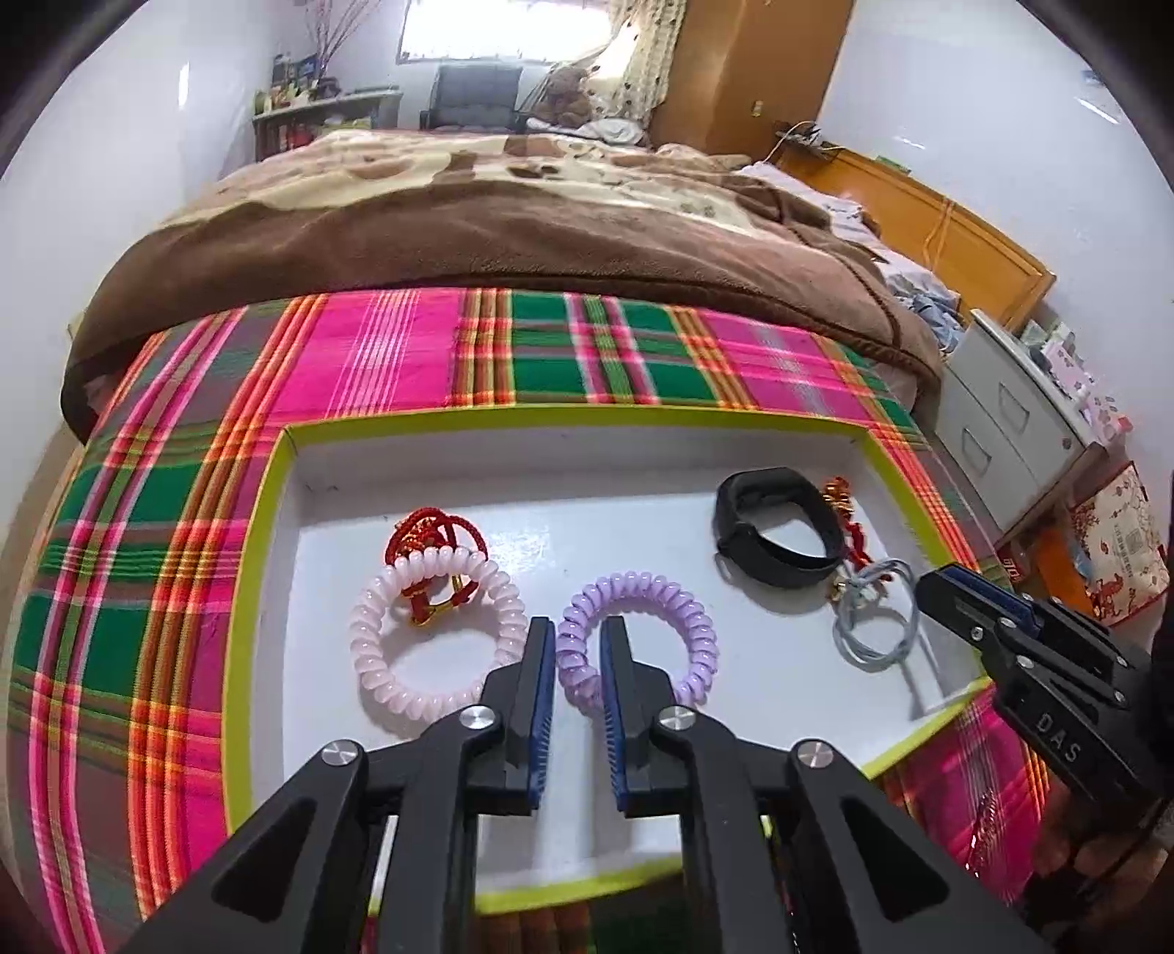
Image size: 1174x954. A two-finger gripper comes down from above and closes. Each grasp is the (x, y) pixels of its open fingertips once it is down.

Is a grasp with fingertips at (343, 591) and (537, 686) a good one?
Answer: Yes

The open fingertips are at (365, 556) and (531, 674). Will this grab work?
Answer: Yes

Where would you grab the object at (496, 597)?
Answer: [[356, 568], [535, 671]]

